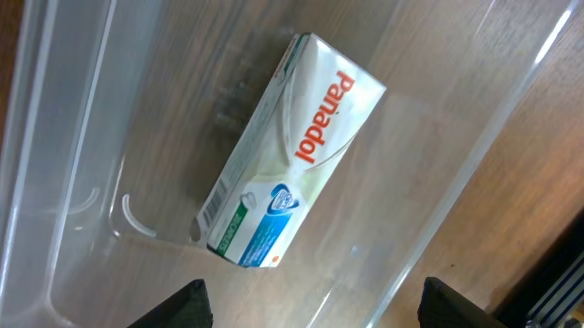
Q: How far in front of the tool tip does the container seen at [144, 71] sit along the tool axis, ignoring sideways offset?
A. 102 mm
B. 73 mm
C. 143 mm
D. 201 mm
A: A
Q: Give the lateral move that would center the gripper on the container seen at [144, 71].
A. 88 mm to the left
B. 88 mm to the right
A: A
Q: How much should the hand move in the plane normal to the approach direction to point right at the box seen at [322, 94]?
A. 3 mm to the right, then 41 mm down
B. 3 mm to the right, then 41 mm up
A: B
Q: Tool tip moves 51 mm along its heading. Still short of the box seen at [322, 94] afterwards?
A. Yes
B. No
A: A
